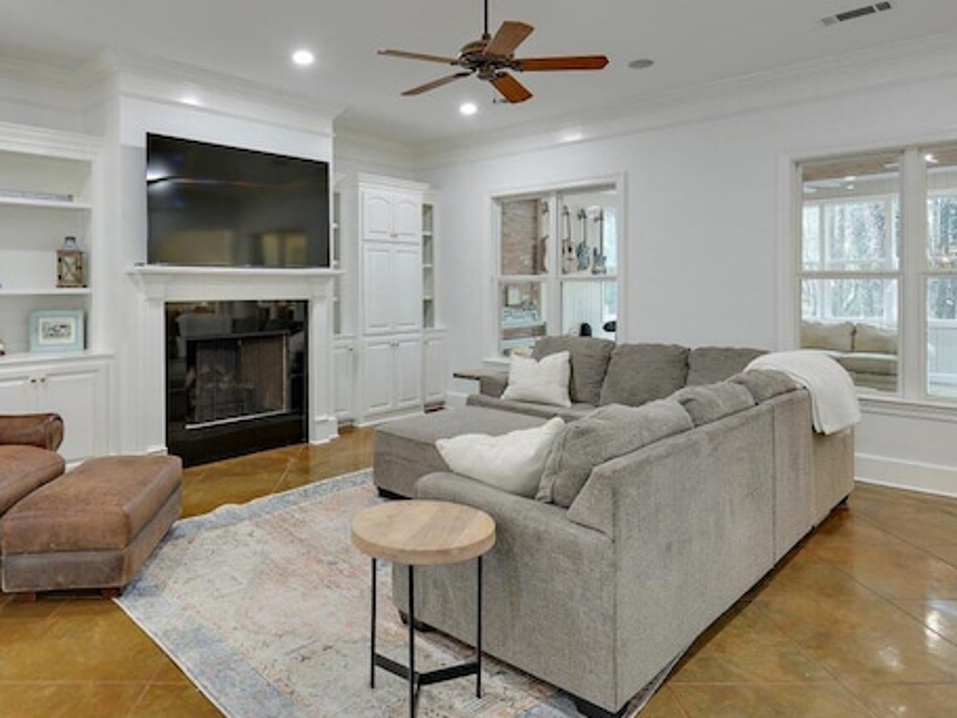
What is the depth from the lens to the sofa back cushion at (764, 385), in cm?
311.3
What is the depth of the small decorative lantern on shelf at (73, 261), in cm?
479.3
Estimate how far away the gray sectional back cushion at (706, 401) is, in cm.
267.2
